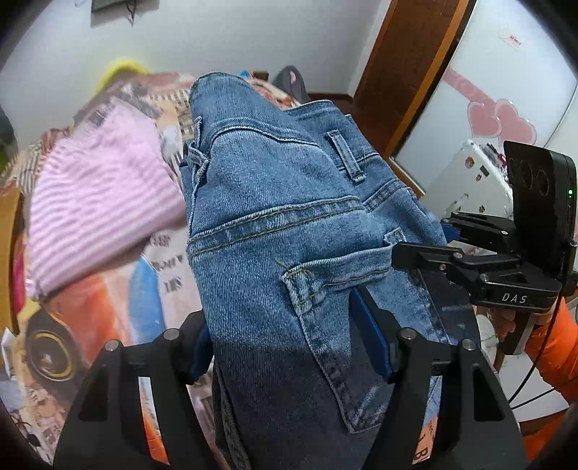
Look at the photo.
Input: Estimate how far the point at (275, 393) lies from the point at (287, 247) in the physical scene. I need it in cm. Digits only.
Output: 6.6
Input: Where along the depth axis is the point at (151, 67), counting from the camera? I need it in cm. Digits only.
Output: 86.9
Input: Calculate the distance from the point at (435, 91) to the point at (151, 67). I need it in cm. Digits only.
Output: 170.5
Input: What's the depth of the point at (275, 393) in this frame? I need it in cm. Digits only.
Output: 7.7
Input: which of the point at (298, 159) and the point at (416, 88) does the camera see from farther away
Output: point at (416, 88)
